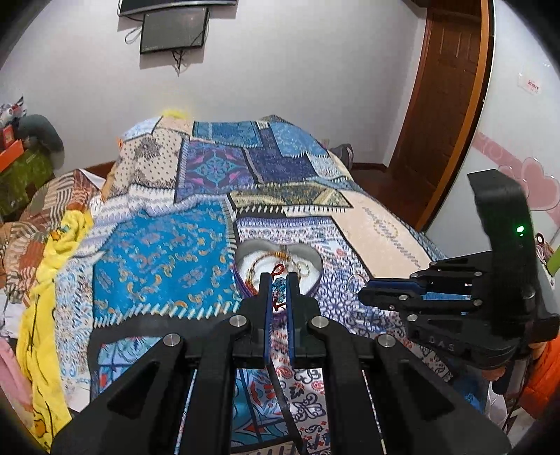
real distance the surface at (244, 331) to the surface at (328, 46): 70 in
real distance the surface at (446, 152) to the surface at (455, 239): 34 in
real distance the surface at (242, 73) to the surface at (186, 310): 57 in
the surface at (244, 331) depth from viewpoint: 3 in
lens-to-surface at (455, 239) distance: 37 in
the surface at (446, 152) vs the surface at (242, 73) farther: The surface at (446, 152)
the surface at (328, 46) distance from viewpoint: 45 in
